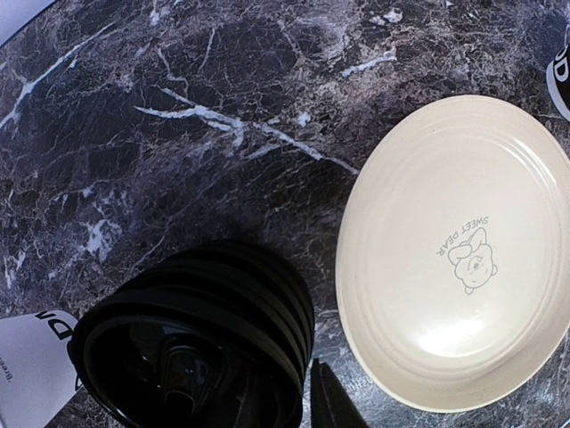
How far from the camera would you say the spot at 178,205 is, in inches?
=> Approximately 7.2 in.
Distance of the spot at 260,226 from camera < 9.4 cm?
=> No.
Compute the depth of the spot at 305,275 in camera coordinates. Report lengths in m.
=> Approximately 0.179 m.
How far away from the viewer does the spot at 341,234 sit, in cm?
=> Approximately 15.0 cm.
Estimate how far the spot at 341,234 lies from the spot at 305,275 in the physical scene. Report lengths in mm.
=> Approximately 42 mm.
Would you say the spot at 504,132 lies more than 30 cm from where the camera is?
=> No.
